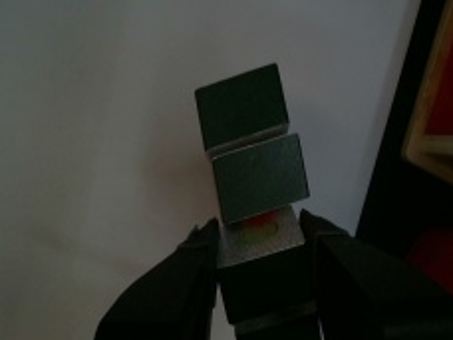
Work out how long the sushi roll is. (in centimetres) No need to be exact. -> 3 centimetres
